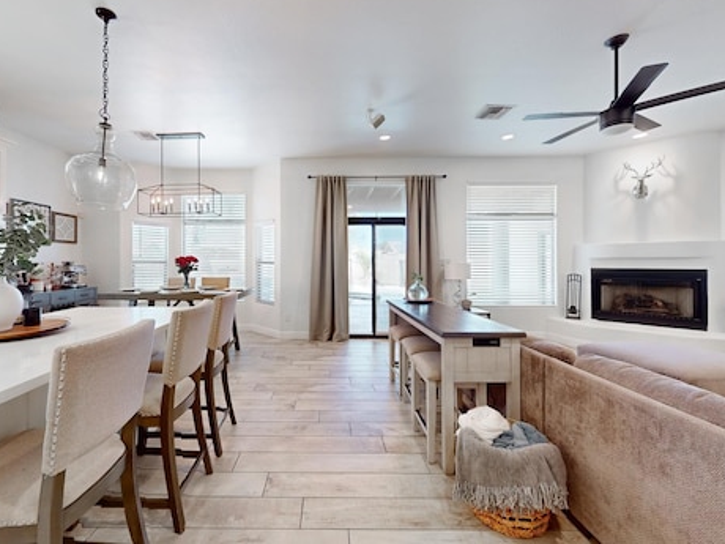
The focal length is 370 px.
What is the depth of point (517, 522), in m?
1.670
